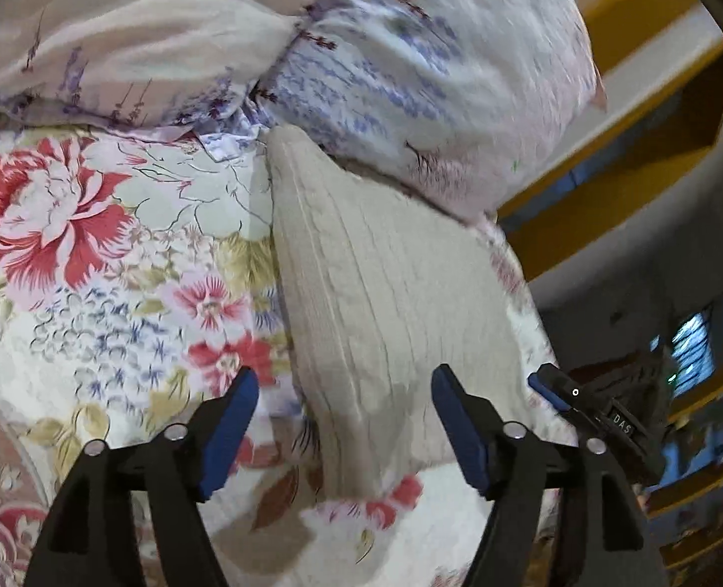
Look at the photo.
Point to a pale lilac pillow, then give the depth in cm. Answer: <397, 80>, 21.9 cm
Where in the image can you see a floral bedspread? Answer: <99, 249>
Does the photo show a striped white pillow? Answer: nope
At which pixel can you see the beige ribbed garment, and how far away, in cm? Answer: <377, 289>, 15.9 cm
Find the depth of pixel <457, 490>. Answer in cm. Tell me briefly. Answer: Seen from the camera, pixel <457, 490> lies at a depth of 18.7 cm.
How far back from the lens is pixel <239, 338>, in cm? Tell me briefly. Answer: Looking through the camera, pixel <239, 338> is about 14.4 cm away.
